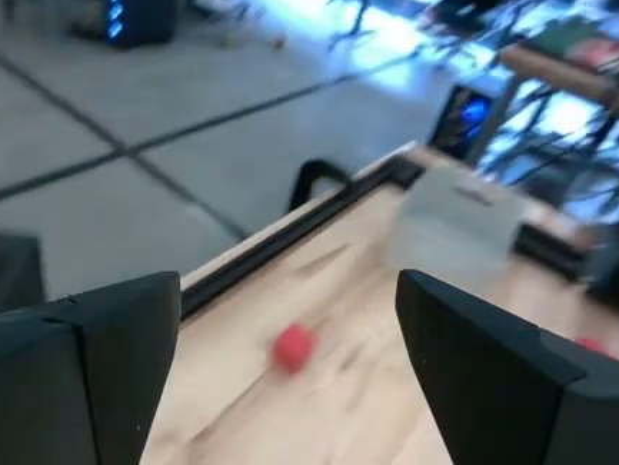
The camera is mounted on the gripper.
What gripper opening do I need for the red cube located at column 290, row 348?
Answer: 0.035 metres
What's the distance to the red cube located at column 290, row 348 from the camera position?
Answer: 0.443 metres
